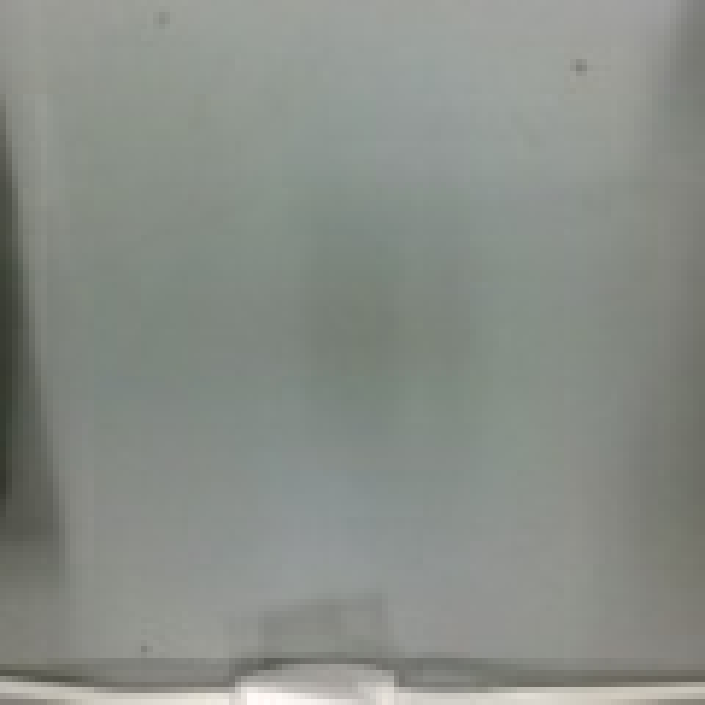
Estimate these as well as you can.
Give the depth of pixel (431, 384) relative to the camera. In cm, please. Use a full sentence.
The distance between the lens and pixel (431, 384) is 29.7cm.
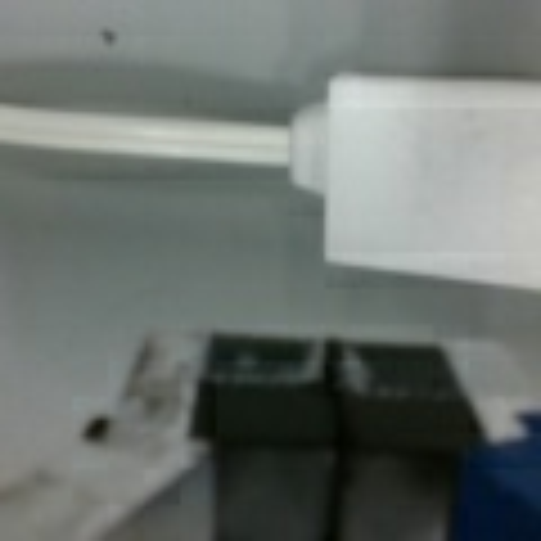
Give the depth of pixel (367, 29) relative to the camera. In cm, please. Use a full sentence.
The distance between the lens and pixel (367, 29) is 11.8cm.
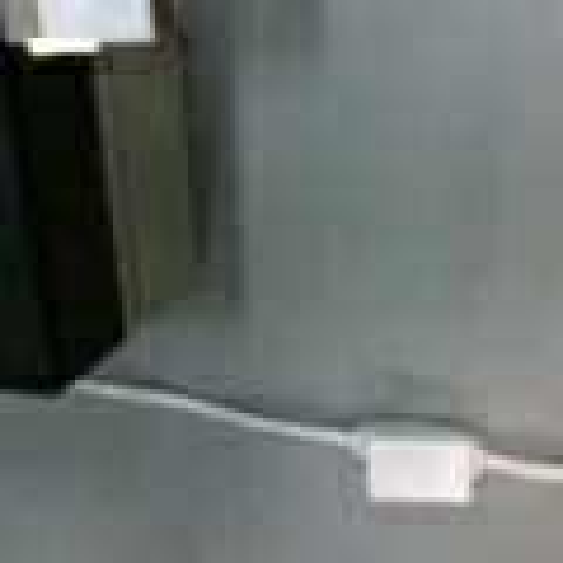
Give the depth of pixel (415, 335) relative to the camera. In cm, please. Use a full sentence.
The distance between the lens and pixel (415, 335) is 31.6cm.
